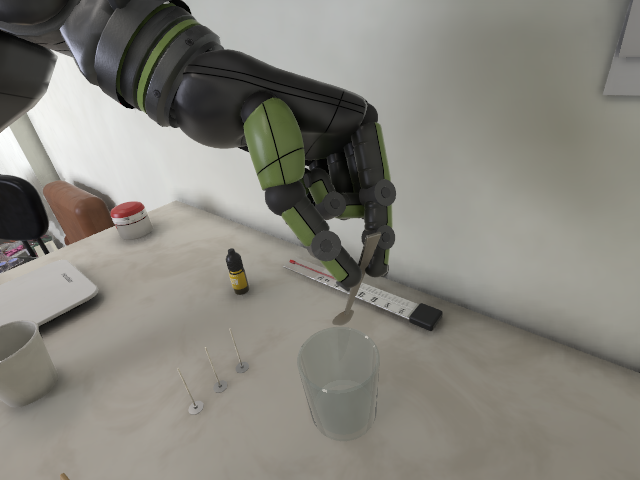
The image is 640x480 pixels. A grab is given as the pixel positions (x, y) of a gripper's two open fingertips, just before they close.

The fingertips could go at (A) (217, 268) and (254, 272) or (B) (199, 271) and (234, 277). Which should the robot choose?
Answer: A

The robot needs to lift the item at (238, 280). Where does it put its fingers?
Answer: [[223, 272], [248, 267]]

